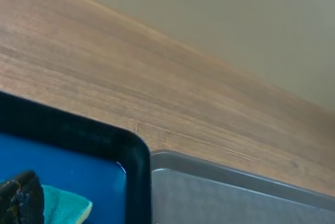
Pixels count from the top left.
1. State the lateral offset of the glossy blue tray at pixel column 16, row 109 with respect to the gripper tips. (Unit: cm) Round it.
Left by 15 centimeters
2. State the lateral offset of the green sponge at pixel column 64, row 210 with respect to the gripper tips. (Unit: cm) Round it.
Left by 9 centimeters
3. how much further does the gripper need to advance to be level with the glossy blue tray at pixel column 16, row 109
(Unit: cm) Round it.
Approximately 15 centimeters
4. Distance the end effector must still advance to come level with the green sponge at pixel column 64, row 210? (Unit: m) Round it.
Approximately 0.08 meters
